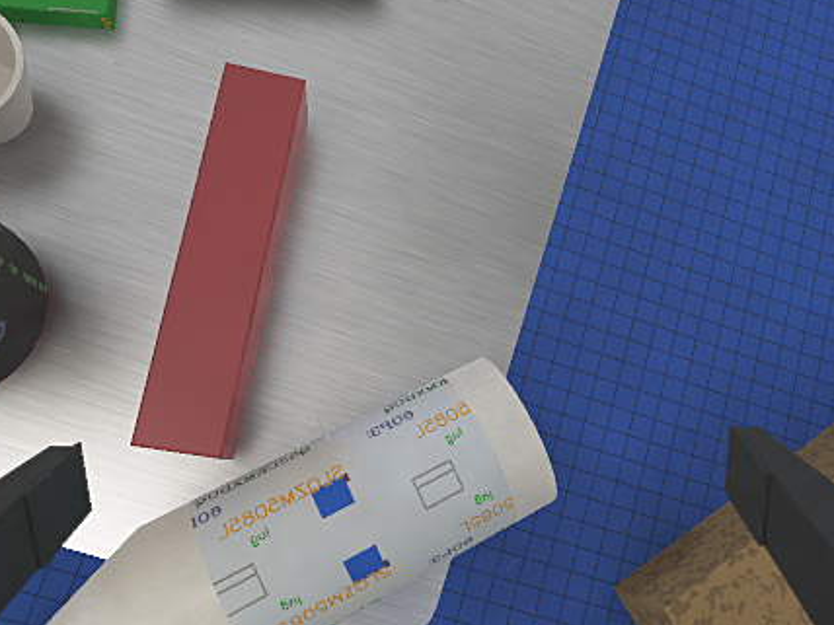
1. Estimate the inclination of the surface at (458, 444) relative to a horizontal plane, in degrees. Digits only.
11
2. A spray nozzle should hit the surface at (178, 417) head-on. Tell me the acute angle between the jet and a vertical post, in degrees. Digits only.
0
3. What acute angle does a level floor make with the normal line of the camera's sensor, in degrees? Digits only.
78
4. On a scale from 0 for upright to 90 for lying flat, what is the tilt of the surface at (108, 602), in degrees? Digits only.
53
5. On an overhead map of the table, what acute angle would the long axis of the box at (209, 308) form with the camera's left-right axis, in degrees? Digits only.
80
